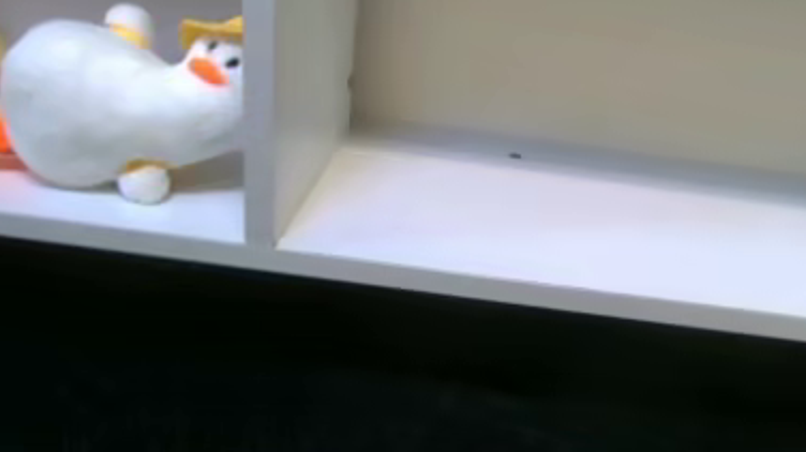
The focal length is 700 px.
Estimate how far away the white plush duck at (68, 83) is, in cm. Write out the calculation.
Real size ≈ 7.4 cm
Edge pixels: (57, 184), (76, 22)
Size in the image = √((76 - 57)² + (184 - 22)²) = 163 px
Depth = focal length × real size / size in the image = 700 × 7.4 / 163 = 31.8 cm
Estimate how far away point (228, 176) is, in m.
0.360
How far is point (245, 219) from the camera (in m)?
0.304
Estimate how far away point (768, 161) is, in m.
0.492
